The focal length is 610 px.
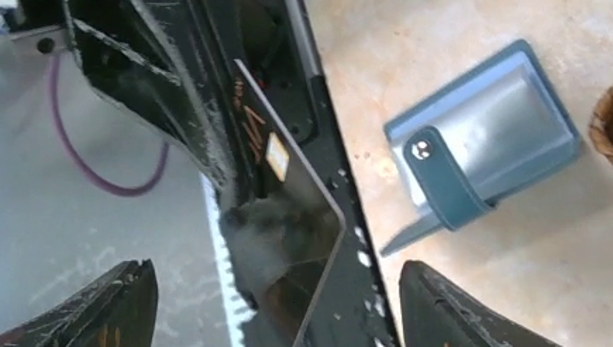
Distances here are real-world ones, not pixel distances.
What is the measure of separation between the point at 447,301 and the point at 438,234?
27.0 centimetres

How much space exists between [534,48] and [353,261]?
0.175 meters

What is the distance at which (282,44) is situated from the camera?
1.568 feet

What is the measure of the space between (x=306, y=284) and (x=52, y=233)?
52.2cm

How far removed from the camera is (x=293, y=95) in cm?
46.2

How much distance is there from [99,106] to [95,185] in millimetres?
84

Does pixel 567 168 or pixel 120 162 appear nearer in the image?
pixel 567 168

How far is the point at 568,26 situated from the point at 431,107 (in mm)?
91

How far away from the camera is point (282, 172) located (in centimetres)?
15.7

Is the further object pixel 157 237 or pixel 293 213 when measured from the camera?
pixel 157 237

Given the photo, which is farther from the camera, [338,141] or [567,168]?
[338,141]

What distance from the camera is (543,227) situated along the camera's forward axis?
0.343m

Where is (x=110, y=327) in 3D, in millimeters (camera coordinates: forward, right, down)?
(108, -35, 28)

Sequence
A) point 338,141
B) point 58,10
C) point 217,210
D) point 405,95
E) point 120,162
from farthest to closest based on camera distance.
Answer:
1. point 120,162
2. point 217,210
3. point 338,141
4. point 405,95
5. point 58,10

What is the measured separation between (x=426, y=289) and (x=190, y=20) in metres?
0.093

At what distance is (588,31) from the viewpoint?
35.2cm

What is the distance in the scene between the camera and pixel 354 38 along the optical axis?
0.449m

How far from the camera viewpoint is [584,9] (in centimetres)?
35.6

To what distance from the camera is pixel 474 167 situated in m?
0.352

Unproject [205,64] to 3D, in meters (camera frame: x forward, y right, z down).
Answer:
(0.162, -0.027, -0.029)

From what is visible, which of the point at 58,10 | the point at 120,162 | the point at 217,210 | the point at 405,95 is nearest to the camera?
the point at 58,10

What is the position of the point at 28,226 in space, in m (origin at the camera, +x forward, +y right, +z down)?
(0.644, -0.299, 0.057)

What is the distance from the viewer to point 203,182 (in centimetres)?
50.2
